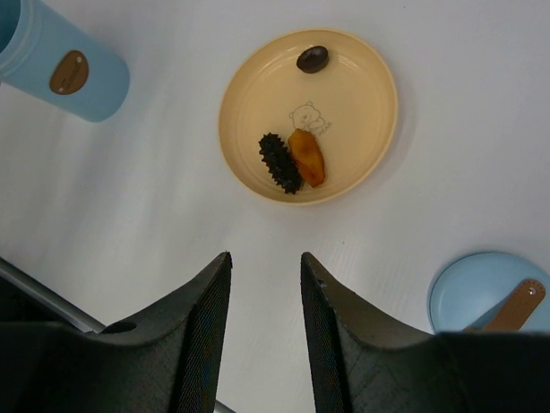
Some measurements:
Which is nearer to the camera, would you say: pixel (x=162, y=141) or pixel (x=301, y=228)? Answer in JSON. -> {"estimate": "pixel (x=301, y=228)"}
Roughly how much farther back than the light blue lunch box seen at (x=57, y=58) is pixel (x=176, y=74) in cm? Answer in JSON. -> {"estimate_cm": 7.6}
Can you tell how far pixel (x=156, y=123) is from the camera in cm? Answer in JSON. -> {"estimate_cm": 46.9}
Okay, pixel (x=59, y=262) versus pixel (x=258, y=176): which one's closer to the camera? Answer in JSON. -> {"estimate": "pixel (x=258, y=176)"}
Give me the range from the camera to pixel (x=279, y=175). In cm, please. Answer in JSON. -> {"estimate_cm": 37.9}
